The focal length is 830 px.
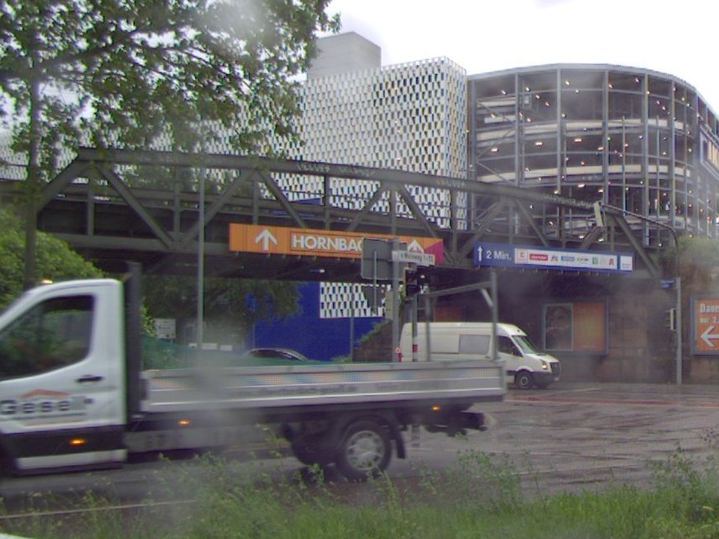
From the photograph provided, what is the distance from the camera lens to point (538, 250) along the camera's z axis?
37908mm

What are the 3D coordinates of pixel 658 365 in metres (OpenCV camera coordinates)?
(14.90, 4.55, 39.49)

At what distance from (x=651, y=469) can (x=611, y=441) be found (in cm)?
661

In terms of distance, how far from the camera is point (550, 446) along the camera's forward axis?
1204 cm

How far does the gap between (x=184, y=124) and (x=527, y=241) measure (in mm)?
23090

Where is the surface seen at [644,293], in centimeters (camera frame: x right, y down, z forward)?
(1442, 108, 4028)

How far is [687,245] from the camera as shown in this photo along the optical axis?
39278mm

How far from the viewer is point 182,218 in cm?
3414

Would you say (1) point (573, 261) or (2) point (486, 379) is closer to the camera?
(2) point (486, 379)

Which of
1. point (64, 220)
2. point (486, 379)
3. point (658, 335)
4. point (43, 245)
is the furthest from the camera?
point (658, 335)

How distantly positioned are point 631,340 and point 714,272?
208 inches

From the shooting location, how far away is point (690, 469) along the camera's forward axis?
566 cm

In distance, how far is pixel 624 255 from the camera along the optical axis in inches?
1560

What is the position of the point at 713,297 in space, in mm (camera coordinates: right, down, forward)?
(17178, 1227, 38058)

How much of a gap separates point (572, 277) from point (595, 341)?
4002 mm

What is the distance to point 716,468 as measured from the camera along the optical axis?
5.70 metres

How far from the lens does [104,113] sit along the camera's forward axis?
57.5ft

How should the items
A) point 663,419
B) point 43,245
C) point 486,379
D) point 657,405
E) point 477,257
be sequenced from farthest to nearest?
point 477,257 > point 43,245 > point 657,405 > point 663,419 > point 486,379

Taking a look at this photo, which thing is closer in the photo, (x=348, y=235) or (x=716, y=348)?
(x=348, y=235)

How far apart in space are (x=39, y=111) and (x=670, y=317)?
31353 mm

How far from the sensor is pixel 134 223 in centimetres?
3365

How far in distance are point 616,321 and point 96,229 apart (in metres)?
24.5

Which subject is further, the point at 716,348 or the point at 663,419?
the point at 716,348
